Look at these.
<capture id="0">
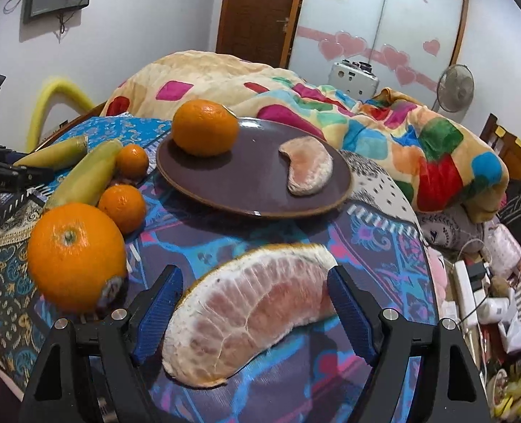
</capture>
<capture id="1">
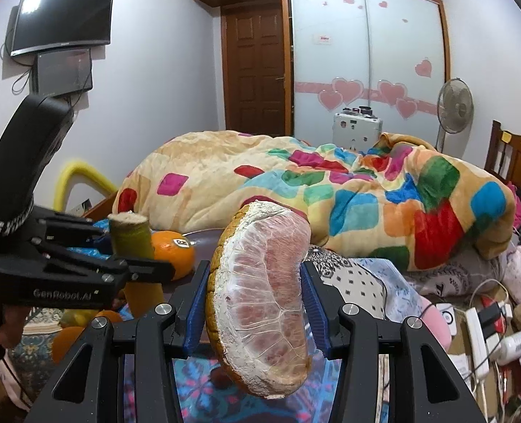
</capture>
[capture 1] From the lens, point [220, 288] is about 3.6 in away.
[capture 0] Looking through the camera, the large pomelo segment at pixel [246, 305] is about 3.8 in away.
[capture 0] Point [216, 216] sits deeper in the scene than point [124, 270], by 2.5 in.
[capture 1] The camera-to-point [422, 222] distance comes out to 16.5 in.
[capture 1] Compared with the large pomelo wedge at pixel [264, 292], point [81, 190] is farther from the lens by 37.4 in.
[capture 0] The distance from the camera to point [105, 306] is 3.4 in.
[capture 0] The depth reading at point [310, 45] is 58.9 in.
